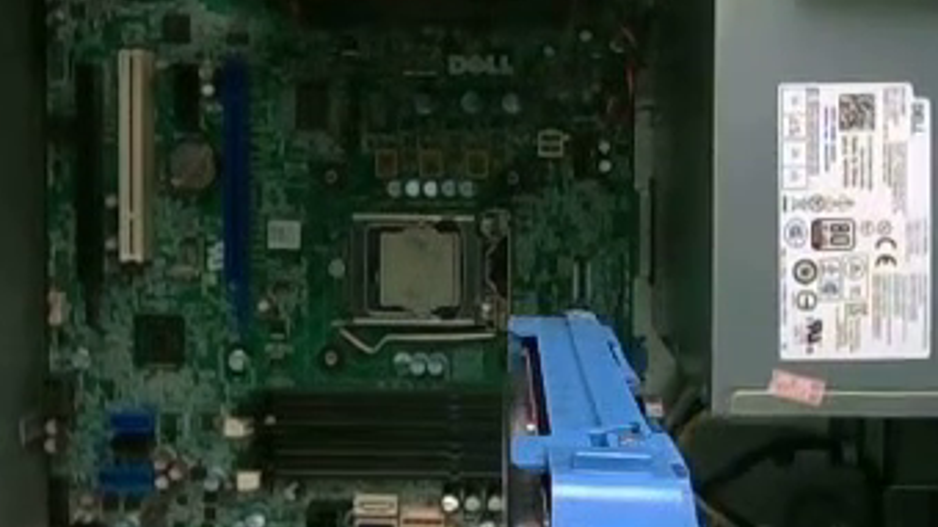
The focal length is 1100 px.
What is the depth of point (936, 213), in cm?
30.4
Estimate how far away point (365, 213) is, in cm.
44.8
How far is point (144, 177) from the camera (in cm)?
44.0
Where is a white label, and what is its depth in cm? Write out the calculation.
Location: (853, 139)
Edge pixels: (853, 84), (853, 360)
Size in pixels = 360 - 84 = 276 px
Actual size ~ 7.7 cm
Depth = focal length * actual size / size in pixels = 1100 * 7.7 / 276 = 30.7 cm
